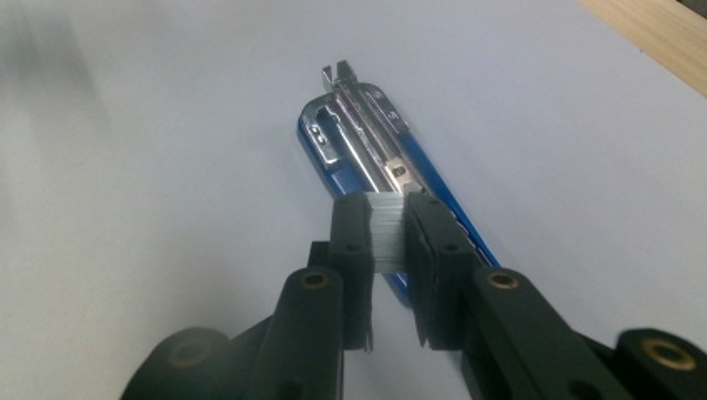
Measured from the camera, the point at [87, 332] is 17.3 cm away.
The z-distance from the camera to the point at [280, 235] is 19.3 cm.
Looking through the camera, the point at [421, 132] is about 22.1 cm away.
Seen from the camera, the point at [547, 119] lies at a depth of 22.3 cm.
